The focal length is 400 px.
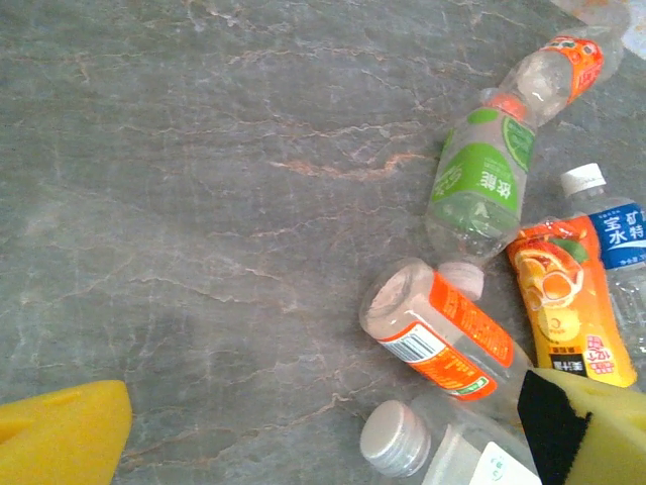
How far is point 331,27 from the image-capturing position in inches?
12.89

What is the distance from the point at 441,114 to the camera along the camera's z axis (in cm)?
34.9

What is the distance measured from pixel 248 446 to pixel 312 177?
183 millimetres

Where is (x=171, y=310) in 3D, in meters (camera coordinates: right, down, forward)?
(-0.089, 0.041, 0.241)

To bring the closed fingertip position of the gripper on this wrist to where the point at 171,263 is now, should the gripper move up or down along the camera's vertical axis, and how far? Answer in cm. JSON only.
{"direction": "up", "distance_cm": 2.2}

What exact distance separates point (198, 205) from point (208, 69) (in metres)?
0.10

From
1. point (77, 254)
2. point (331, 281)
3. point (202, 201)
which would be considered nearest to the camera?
point (77, 254)

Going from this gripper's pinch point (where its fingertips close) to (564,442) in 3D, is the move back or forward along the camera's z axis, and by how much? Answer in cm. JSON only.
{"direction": "back", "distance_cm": 1.7}

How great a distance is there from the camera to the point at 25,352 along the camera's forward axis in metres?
0.21

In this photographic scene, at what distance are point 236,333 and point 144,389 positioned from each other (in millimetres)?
60

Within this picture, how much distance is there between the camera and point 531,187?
0.37 metres

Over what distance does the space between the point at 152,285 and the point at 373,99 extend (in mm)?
223

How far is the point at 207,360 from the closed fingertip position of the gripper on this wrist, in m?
0.17

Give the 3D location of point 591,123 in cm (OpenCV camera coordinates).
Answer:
(29.4, -12.9, 42.3)

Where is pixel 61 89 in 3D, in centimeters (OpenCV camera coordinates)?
(-16.0, -9.6, 24.5)

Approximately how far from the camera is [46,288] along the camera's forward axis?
0.22 metres

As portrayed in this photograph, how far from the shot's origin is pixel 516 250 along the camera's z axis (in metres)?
0.32

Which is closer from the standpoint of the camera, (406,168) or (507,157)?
(507,157)

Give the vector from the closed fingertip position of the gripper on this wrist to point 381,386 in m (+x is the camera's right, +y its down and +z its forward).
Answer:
(0.043, 0.065, 0.184)

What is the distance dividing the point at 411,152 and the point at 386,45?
99 millimetres

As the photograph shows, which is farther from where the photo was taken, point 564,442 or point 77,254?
point 77,254

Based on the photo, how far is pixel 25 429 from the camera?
6.9cm

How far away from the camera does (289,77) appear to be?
304mm

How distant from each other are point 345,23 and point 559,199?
0.848 feet

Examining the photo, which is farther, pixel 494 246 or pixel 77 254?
pixel 494 246

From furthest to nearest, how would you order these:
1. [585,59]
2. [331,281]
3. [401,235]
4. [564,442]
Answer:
[585,59], [401,235], [331,281], [564,442]

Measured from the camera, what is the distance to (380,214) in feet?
1.00
